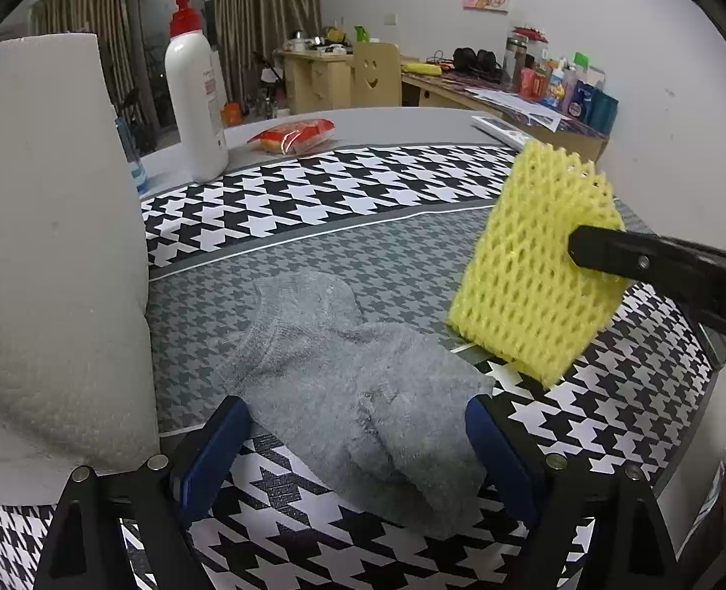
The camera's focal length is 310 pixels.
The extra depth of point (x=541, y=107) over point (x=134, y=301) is 0.529 metres.
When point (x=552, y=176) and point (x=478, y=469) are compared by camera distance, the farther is point (x=552, y=176).
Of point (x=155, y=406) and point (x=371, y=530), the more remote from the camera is point (x=155, y=406).
